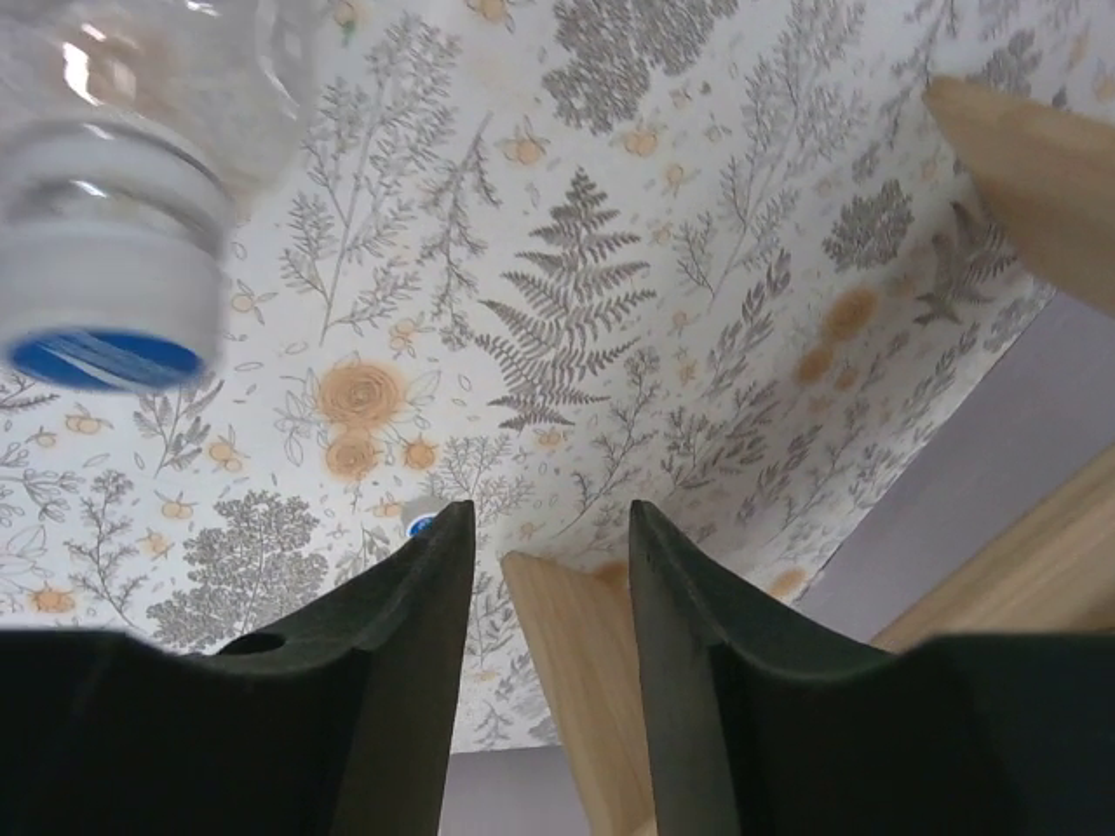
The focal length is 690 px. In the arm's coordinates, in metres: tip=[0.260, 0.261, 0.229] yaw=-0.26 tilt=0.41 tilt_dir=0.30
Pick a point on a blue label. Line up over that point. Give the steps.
Blue label: pixel (107, 361)
Going straight down, the gripper lands at: (394, 196)
Error right in the picture ≈ -0.067 m
Error up in the picture ≈ 0.055 m, ignoring height (the point only appears below the landing spot because of the viewpoint)
Picture right, in the arm's axes = (cos(yaw), sin(yaw)) = (cos(-0.26), sin(-0.26)) = (0.966, -0.257)
Picture up, in the arm's axes = (-sin(yaw), cos(yaw)) = (0.257, 0.966)
Move = error right × picture right + error up × picture up = -0.067 × (0.966, -0.257) + 0.055 × (0.257, 0.966) = (-0.051, 0.070) m
Goal = tip + move = (0.260, 0.261) + (-0.051, 0.070) = (0.209, 0.331) m
Length of the move = √((-0.051)² + 0.070²) = 0.087 m
Lined up before moving (within 0.02 m)? 0.087 ≥ 0.02, so no
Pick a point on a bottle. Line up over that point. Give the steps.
Bottle: pixel (98, 208)
Going straight down, the gripper lands at: (394, 196)
Error right in the picture ≈ -0.063 m
Error up in the picture ≈ 0.073 m
Picture right, in the arm's axes = (cos(yaw), sin(yaw)) = (cos(-0.26), sin(-0.26)) = (0.966, -0.257)
Picture up, in the arm's axes = (-sin(yaw), cos(yaw)) = (0.257, 0.966)
Move = error right × picture right + error up × picture up = -0.063 × (0.966, -0.257) + 0.073 × (0.257, 0.966) = (-0.042, 0.087) m
Goal = tip + move = (0.260, 0.261) + (-0.042, 0.087) = (0.218, 0.348) m
Length of the move = √((-0.042)² + 0.087²) = 0.097 m
Lined up before moving (within 0.02 m)? 0.097 ≥ 0.02, so no
